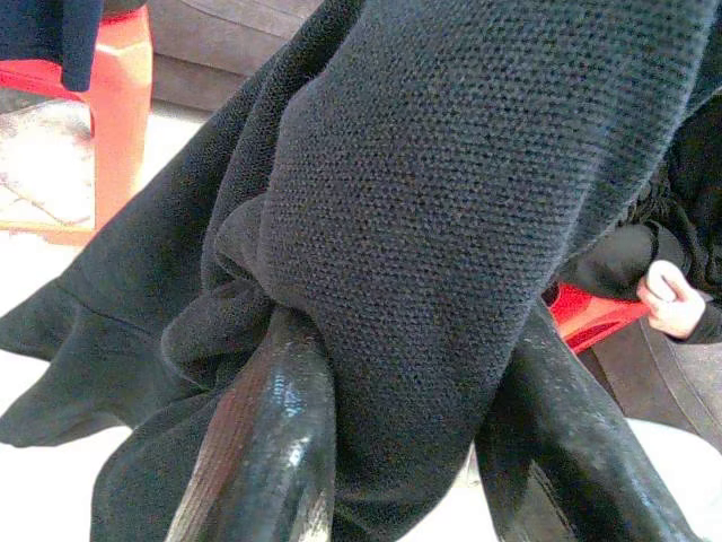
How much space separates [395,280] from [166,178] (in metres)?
0.101

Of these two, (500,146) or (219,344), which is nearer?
(500,146)

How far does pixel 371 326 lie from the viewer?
65 millimetres

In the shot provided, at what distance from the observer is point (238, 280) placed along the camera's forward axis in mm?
103

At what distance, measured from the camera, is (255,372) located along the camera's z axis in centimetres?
6.3

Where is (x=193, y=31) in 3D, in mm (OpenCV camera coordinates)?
(-314, -423, 792)

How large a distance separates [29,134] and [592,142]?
3.247 feet

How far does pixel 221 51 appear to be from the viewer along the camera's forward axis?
84.7cm

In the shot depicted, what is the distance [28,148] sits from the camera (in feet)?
2.578

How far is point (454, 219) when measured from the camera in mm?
60

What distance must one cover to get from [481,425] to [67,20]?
0.503 metres

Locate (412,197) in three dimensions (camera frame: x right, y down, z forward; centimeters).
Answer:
(0.5, -1.0, 6.1)

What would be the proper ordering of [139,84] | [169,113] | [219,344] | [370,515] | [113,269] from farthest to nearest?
[169,113] → [139,84] → [113,269] → [219,344] → [370,515]

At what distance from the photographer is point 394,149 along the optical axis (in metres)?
0.061

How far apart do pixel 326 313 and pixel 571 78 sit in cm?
4.5

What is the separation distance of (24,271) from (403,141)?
869 mm

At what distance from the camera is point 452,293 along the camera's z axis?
2.42 inches

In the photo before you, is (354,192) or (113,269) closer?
(354,192)

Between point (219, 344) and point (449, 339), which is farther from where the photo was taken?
point (219, 344)

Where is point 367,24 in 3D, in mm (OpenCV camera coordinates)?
(-1, -36, 65)

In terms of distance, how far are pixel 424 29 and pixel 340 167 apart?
21 mm

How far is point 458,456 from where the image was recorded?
71mm

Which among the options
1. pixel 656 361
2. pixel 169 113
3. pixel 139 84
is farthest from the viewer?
pixel 169 113
